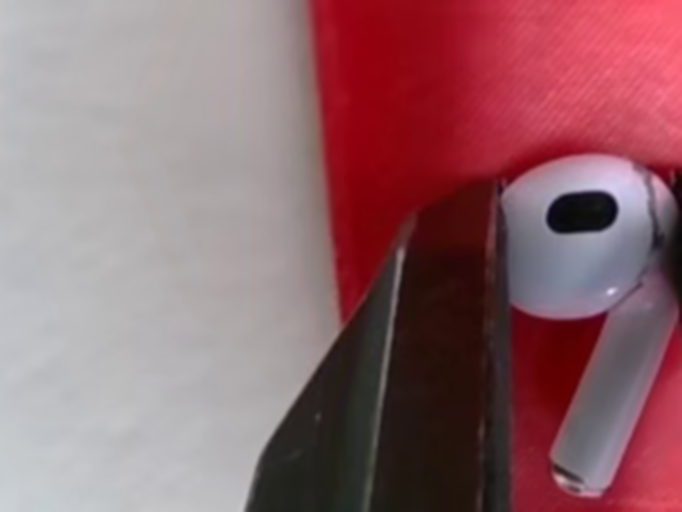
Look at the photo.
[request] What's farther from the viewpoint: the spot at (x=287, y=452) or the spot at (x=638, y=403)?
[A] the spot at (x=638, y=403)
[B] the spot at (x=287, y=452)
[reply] [A]
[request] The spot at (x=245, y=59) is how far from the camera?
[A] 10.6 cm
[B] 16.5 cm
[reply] [A]
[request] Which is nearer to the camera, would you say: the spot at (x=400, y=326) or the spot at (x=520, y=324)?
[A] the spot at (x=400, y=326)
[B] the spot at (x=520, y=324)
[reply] [A]
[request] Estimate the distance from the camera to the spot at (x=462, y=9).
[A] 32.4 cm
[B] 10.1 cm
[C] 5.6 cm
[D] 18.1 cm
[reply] [B]
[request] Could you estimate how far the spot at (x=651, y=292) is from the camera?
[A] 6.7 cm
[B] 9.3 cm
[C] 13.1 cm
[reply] [B]
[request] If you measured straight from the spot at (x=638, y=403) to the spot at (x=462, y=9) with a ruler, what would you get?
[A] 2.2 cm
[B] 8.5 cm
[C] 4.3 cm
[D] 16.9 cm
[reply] [C]
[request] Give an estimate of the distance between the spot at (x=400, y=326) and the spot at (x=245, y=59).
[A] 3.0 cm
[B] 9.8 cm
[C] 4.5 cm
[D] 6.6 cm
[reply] [C]
